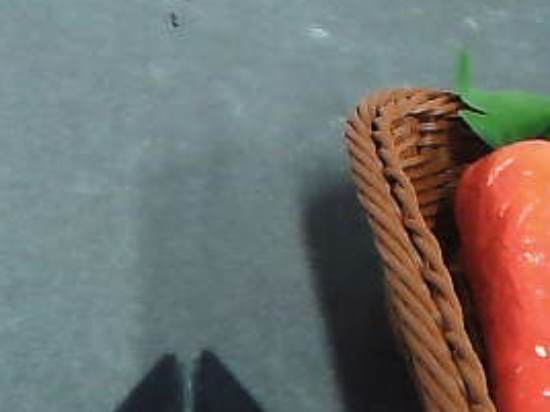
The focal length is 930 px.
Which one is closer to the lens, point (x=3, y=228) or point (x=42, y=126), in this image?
point (x=3, y=228)

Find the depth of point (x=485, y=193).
29.0 cm

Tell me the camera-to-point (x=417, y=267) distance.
24.5 cm

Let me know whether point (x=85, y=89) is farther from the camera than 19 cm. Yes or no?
yes

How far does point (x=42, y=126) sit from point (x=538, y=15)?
34.1 cm

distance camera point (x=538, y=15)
58.3 cm

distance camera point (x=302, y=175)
38.7 cm

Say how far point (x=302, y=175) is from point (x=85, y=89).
10.4 cm

